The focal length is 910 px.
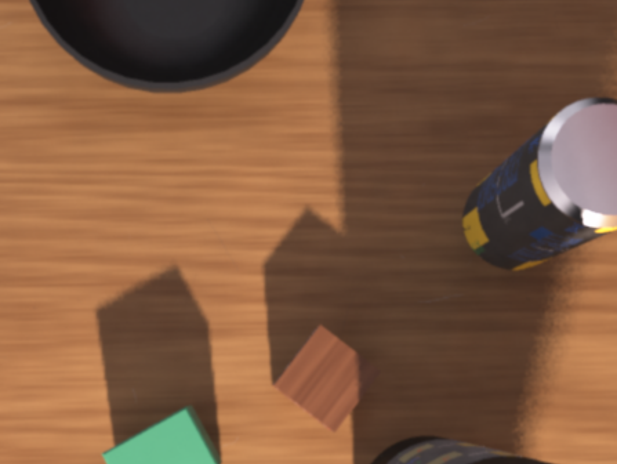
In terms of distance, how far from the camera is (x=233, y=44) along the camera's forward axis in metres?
0.49

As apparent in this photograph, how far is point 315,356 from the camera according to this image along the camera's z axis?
1.448ft

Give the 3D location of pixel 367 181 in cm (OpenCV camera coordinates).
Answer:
(3.2, -2.7, 49.7)

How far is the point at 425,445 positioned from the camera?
420 mm

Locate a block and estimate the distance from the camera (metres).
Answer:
(326,379), 0.440 metres

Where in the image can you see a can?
(569, 184)

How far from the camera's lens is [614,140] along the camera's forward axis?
1.209ft

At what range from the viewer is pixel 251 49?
48.3 centimetres

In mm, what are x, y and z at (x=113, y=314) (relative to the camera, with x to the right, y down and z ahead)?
(-103, 43, 475)

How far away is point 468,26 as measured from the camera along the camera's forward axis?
1.693 feet

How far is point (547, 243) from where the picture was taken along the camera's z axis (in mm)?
411

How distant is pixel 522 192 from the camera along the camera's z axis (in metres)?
0.39
